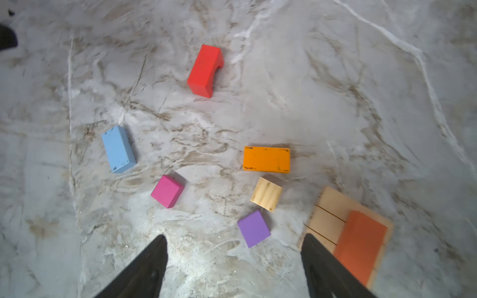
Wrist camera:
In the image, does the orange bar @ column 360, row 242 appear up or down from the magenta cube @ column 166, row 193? Down
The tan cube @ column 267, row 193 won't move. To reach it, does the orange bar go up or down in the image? Up
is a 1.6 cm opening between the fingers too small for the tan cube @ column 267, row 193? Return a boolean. True
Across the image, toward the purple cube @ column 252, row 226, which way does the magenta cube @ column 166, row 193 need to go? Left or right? Right
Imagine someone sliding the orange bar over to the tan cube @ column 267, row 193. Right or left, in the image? Left
